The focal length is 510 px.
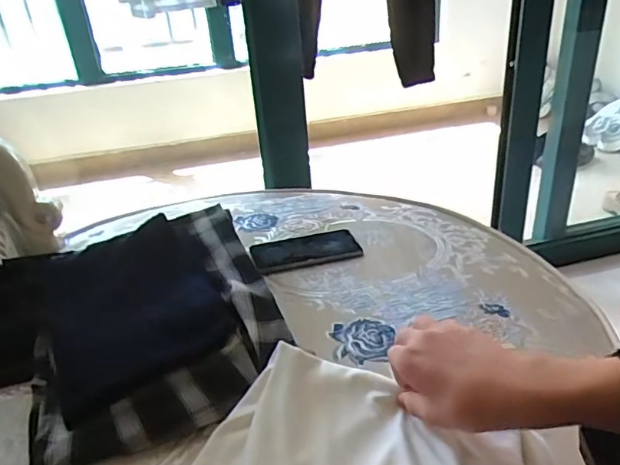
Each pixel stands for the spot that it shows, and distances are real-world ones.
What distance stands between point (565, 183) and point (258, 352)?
4.233ft

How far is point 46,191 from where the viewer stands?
7.178ft

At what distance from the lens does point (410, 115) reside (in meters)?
2.85

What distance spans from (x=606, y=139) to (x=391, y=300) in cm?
216.1

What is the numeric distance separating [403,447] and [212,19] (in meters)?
1.94

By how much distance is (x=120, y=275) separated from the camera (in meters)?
0.59

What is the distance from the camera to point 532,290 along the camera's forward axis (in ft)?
2.21

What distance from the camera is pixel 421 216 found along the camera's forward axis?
86.6 cm

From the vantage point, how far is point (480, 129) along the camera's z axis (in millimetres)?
2738

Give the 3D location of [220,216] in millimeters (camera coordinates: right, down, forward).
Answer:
(-123, -23, 703)

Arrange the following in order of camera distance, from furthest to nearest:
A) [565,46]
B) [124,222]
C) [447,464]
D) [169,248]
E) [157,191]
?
1. [157,191]
2. [565,46]
3. [124,222]
4. [169,248]
5. [447,464]

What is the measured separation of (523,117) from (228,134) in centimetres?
148.6

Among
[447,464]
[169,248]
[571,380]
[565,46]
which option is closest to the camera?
[571,380]

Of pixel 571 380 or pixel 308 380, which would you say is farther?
pixel 308 380

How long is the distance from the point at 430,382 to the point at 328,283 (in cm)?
30.1

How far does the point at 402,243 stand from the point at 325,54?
6.453ft

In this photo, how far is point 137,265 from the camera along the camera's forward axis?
60.3 cm

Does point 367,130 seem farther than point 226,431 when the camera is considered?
Yes

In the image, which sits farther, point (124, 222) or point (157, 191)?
point (157, 191)

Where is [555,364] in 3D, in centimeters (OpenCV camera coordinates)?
(17.5, 9.4, 36.6)

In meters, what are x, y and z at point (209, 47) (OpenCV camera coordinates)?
(-0.433, -0.795, 2.197)

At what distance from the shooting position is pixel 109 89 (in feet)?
6.89

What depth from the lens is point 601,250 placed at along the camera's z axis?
57.86 inches
